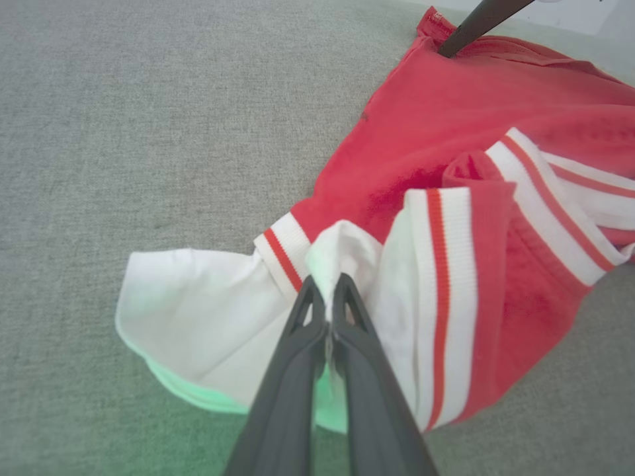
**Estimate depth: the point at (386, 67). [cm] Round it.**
20 cm or so.

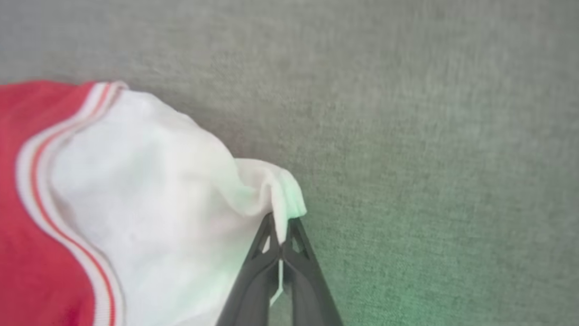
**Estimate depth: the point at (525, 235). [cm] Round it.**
10 cm or so.

